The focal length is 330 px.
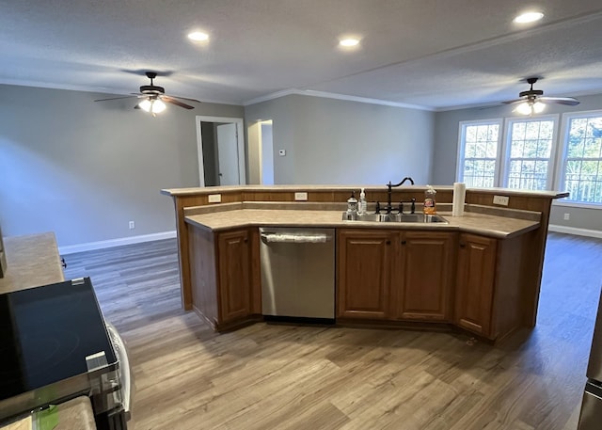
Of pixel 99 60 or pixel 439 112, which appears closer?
pixel 99 60

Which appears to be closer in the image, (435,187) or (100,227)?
(435,187)

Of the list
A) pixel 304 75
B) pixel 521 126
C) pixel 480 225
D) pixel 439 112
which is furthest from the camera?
pixel 439 112

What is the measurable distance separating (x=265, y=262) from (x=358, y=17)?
2047mm

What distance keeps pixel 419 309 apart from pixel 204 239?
184cm

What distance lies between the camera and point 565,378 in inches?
83.6

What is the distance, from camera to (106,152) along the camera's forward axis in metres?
5.20

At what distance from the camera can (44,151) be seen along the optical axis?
4727 mm

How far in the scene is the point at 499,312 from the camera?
8.03ft

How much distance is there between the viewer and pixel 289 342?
2600 mm

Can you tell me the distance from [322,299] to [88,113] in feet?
15.2

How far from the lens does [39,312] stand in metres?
1.09

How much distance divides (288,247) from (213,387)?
43.8 inches

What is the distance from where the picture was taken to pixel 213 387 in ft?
6.88

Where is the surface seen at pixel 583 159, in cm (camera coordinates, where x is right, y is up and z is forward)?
(505, 99, 592)

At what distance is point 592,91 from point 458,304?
561cm

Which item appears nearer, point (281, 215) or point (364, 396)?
point (364, 396)

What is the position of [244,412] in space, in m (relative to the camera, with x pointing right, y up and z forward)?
(-0.32, -1.12, 1.88)

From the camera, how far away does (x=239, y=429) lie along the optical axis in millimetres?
1763

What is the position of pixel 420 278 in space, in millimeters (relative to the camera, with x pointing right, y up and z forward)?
(954, -502, 2635)

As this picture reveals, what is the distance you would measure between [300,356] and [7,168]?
481cm

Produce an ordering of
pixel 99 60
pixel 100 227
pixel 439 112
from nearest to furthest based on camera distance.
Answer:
pixel 99 60 → pixel 100 227 → pixel 439 112

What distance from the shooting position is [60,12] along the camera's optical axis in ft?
7.79
